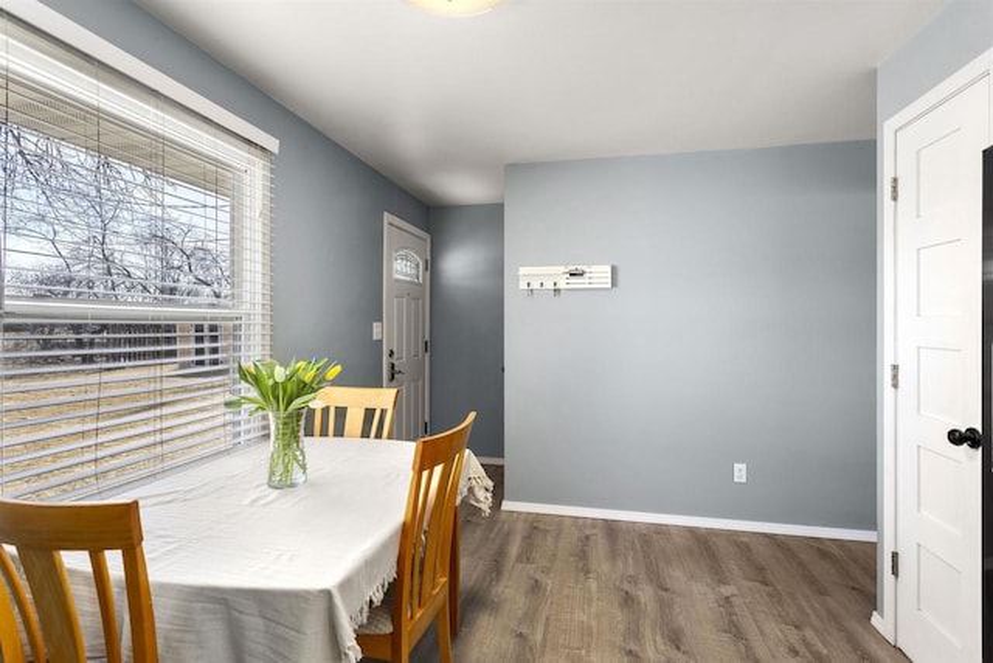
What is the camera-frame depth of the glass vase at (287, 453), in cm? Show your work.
Edges: (287, 411), (287, 488)
Actual size across the line of sight ≈ 24.9 cm
Size in the image = 488 − 411 = 77 px
Focal length ≈ 500 px
Depth = focal length × actual size ÷ size in the image = 500 × 24.9 ÷ 77 = 161.7 cm
